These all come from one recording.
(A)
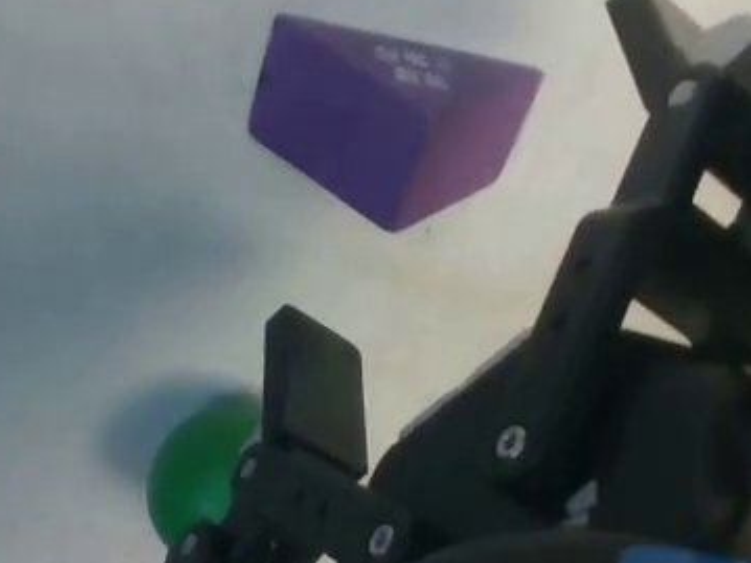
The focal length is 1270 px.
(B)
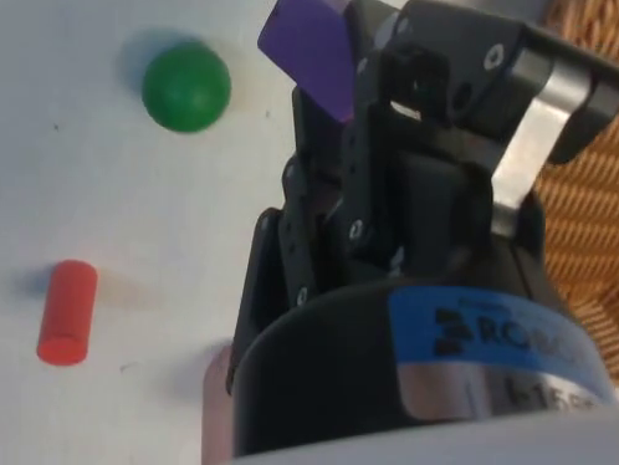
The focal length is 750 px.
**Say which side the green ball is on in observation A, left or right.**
left

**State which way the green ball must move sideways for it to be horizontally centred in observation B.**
right

